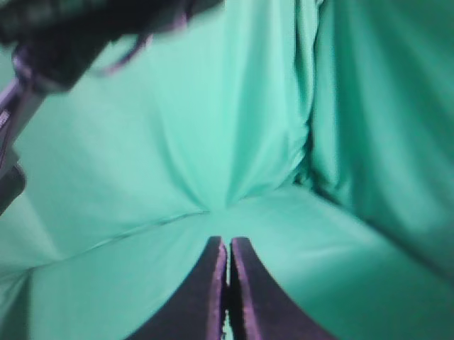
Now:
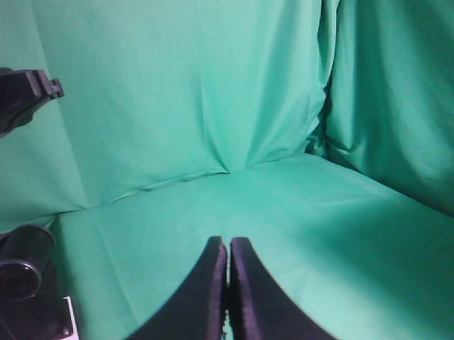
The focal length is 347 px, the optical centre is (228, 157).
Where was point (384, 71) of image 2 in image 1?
[364, 110]
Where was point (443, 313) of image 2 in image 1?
out of view
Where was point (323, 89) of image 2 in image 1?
[305, 124]
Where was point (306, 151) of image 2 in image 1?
[295, 181]
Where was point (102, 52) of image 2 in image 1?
[53, 114]
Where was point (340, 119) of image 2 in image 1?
[324, 155]
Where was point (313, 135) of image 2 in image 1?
[299, 167]
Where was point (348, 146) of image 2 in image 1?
[334, 183]
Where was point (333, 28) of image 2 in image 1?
[311, 60]
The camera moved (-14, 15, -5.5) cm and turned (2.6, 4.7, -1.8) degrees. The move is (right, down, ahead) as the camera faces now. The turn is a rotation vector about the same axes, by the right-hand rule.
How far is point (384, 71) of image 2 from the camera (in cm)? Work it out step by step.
Match in image 1: (364, 110)
Lens distortion: small
Corrected for the turn = (364, 110) rotated by (-2.6, -4.7, 1.8) degrees = (333, 131)
Parallax in y = 131 - 71 = 60 px
Pixels from centre = 131 - 157 = -26 px
Depth = (focal length * move down - pixels from centre * move ahead) / parallax = (347 * 15 - (-26) * (-5.5)) / 60 = (5205 - 143) / 60 = 5062 / 60 = 84.4 cm
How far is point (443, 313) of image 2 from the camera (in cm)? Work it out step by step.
Match in image 1: out of view, so can't triangulate
Estimated depth: about 55.1 cm
